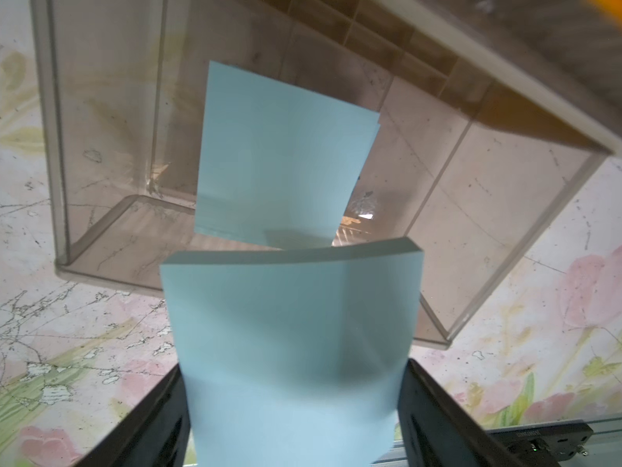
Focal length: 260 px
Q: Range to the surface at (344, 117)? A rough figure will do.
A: 11 centimetres
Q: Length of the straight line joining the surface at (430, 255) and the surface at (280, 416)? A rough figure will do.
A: 17 centimetres
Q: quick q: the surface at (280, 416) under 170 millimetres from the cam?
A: yes
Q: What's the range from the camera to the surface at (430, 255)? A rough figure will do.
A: 21 centimetres
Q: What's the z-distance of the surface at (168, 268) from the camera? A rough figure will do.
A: 7 centimetres
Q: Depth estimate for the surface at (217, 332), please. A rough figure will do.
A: 8 centimetres
